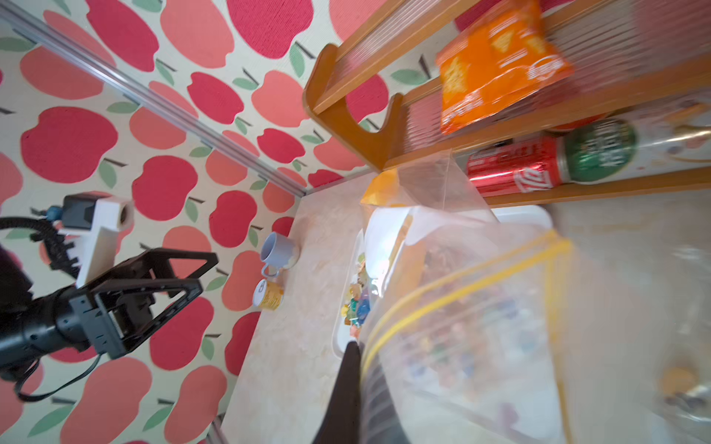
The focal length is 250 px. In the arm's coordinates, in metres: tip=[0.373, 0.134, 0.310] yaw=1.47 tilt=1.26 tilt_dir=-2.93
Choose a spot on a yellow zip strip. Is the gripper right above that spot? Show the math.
Yellow zip strip: at (549, 236)
Going straight down, the gripper lands at: (552, 404)
Error right in the picture ≈ 0.066 m
Error up in the picture ≈ 0.165 m
Picture right, in the arm's axes = (cos(yaw), sin(yaw)) = (cos(1.47), sin(1.47)) = (0.101, 0.995)
Picture up, in the arm's axes = (-sin(yaw), cos(yaw)) = (-0.995, 0.101)
Move = error right × picture right + error up × picture up = 0.066 × (0.101, 0.995) + 0.165 × (-0.995, 0.101) = (-0.158, 0.082) m
New position = tip + move = (0.373, 0.134) + (-0.158, 0.082) = (0.215, 0.216) m
Distance to move = √((-0.158)² + 0.082²) = 0.178 m
Lined up (within 0.02 m)? 0.178 ≥ 0.02, so no
